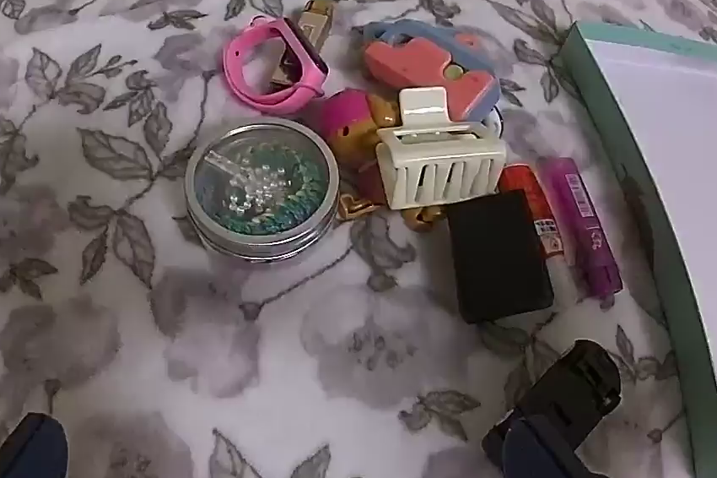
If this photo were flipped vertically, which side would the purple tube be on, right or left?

right

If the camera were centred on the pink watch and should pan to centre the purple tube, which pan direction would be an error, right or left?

left

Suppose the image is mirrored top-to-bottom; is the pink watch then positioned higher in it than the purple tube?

no

